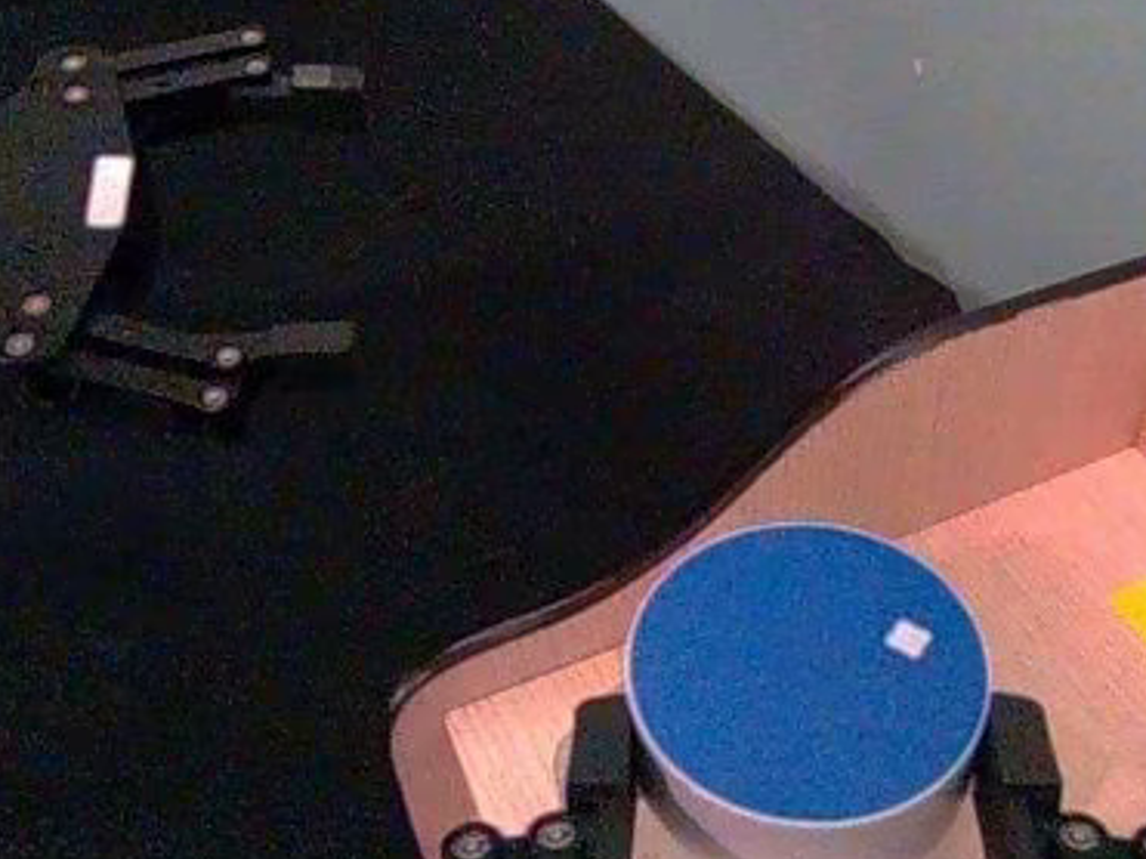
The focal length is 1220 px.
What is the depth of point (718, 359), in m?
0.448
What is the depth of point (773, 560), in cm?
16.4
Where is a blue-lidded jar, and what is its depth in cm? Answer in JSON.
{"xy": [795, 724], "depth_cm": 14.9}
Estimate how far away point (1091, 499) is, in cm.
28.1
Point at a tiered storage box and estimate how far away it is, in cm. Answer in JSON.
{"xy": [878, 458], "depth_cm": 25.0}
